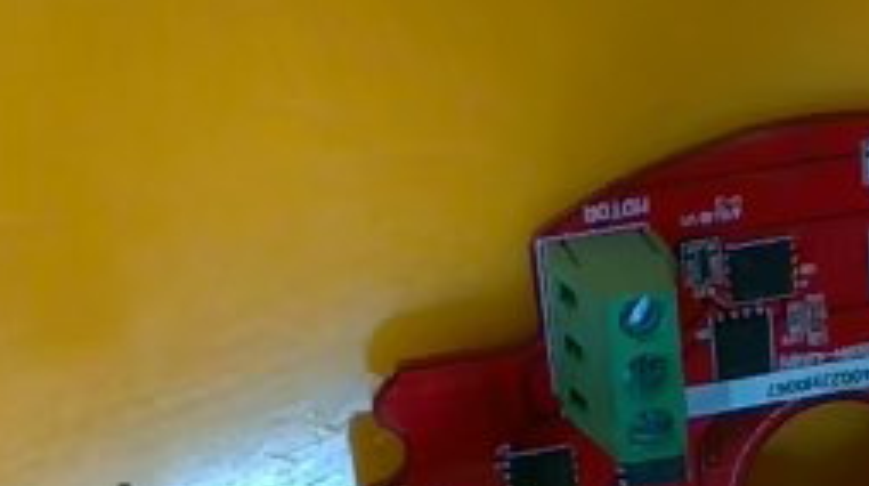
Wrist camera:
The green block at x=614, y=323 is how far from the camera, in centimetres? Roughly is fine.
Depth: 11 centimetres.

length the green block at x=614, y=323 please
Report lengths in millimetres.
Maybe 20 millimetres.

